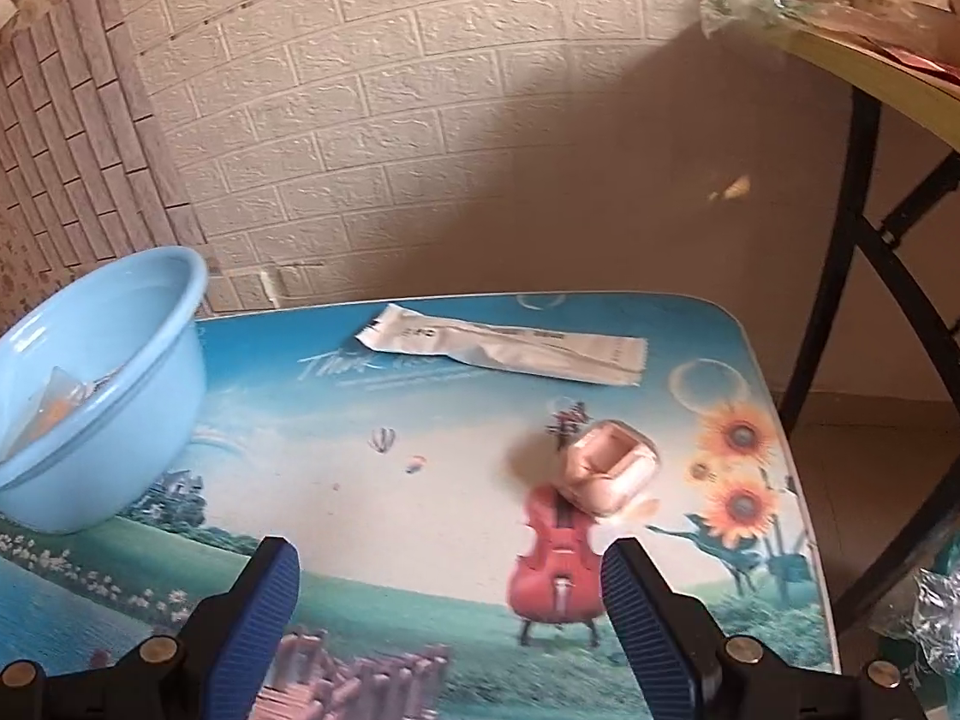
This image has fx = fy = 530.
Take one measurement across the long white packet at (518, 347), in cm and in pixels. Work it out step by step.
Actual span ~ 18.5 cm
Endpoints: (366, 327), (644, 364)
Span in the image = sqrt((644 - 366)**2 + (364 - 327)**2) = 280 px
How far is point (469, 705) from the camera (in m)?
0.182
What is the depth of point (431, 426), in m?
0.299
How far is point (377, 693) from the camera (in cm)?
19.0
